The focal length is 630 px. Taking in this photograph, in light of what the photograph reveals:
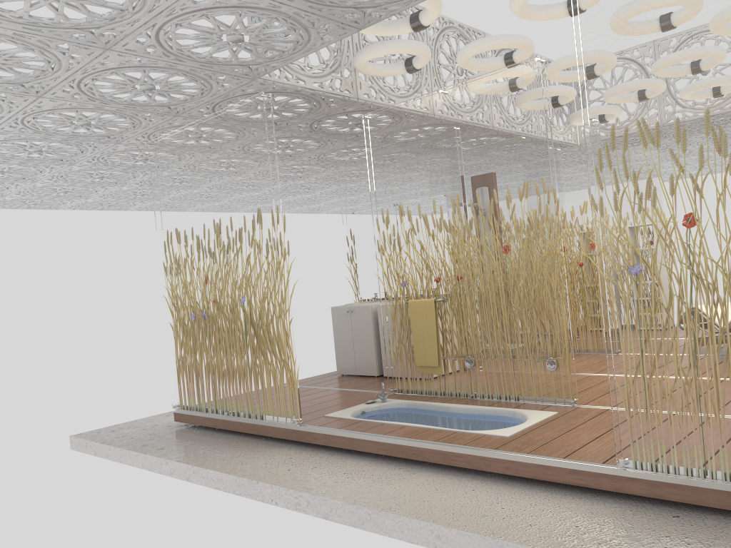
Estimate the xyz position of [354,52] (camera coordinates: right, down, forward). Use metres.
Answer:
(-0.11, -2.14, 6.11)

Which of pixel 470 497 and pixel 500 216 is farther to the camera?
pixel 500 216

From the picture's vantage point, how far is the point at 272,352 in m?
5.02

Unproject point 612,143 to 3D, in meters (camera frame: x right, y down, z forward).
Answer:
(1.22, -0.64, 3.11)

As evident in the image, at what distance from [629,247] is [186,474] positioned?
3.49 metres

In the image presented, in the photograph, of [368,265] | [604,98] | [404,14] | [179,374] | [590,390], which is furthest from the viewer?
[368,265]

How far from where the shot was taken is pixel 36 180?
27.5ft

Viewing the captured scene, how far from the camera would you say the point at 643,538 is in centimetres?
278

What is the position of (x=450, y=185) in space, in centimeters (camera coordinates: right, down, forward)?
(71, -74, 528)

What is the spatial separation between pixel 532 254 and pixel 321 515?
245cm

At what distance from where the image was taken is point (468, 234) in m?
5.19

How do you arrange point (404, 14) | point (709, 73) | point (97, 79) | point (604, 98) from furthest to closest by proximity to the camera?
point (404, 14) > point (97, 79) > point (604, 98) > point (709, 73)

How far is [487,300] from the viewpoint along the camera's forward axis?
201 inches

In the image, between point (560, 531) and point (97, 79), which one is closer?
point (560, 531)

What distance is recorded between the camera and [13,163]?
24.0ft

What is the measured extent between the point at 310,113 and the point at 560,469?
430 cm

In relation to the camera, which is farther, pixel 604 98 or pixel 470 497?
pixel 470 497

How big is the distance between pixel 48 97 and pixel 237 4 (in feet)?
7.39

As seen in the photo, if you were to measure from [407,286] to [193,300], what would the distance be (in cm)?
194

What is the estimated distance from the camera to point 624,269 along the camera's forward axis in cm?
311

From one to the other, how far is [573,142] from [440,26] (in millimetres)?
2001

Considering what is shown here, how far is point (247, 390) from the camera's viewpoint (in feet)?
17.3

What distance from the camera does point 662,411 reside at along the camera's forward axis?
3030 mm
